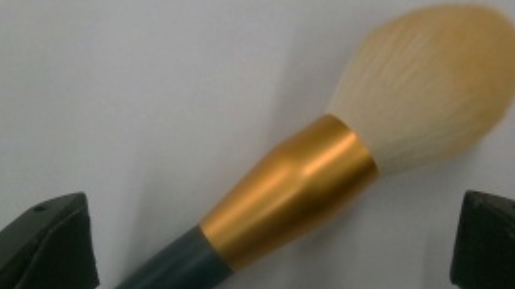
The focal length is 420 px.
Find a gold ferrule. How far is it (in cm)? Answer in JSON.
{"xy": [314, 169], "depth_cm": 10.2}
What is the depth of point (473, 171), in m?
0.131
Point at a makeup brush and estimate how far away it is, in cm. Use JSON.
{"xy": [422, 98], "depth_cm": 9.5}
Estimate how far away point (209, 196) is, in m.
0.129
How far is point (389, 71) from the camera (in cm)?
9.7
